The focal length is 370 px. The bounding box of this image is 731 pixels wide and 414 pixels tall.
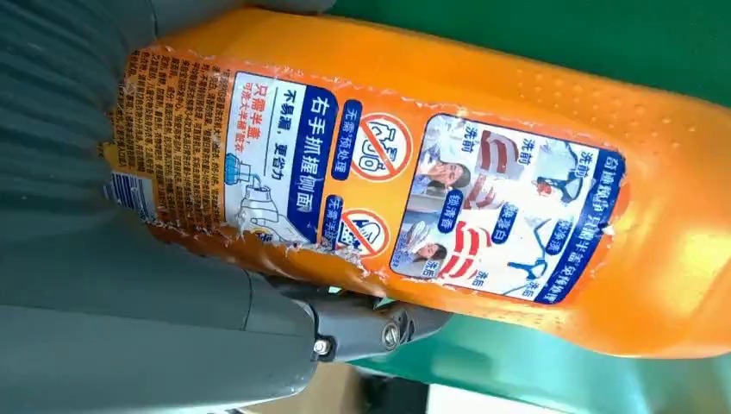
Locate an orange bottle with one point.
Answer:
[483, 198]

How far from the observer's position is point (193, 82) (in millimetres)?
93
